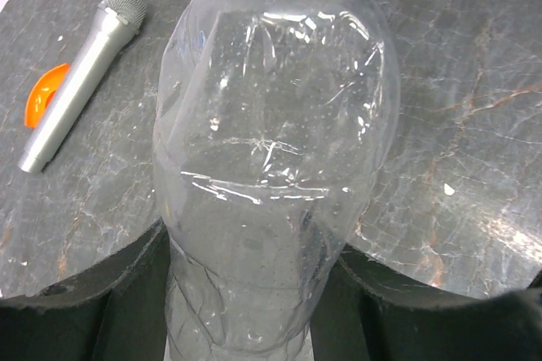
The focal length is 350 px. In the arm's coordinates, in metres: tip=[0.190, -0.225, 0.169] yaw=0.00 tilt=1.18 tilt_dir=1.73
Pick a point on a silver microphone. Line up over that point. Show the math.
Silver microphone: pixel (119, 17)
Where the gripper would land: (311, 247)
Gap right in the image ≈ -0.182 m
Gap up in the image ≈ 0.243 m
Image right, in the arm's axes = (cos(yaw), sin(yaw)) = (cos(0.00), sin(0.00)) = (1.000, 0.000)
Image up, in the arm's axes = (-sin(yaw), cos(yaw)) = (0.000, 1.000)
Move = gap right × image right + gap up × image up = -0.182 × (1.000, 0.000) + 0.243 × (0.000, 1.000) = (-0.182, 0.243) m
Goal = tip + move = (0.190, -0.225) + (-0.182, 0.243) = (0.008, 0.018) m
Distance to move = √((-0.182)² + 0.243²) = 0.304 m
Lined up already (within 0.02 m)? 0.304 ≥ 0.02, so no
